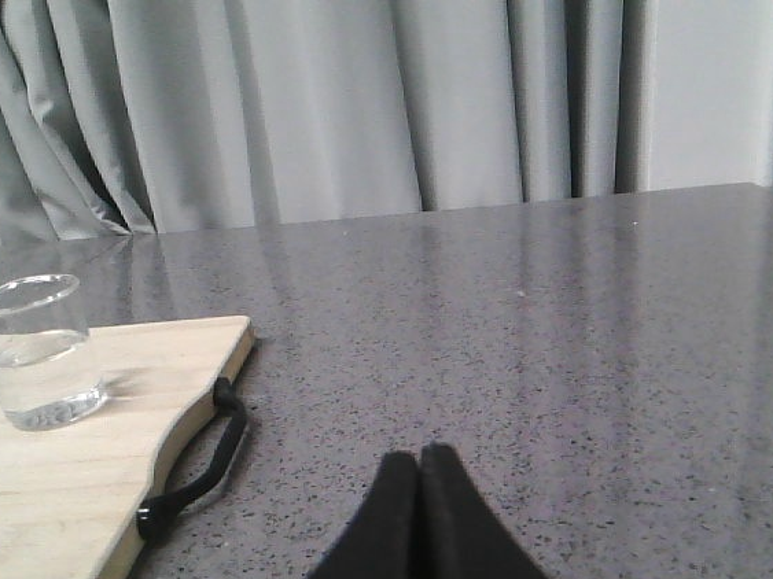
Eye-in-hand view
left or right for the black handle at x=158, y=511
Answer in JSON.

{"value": "left"}

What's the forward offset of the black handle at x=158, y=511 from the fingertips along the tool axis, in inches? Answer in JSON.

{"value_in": 4.6}

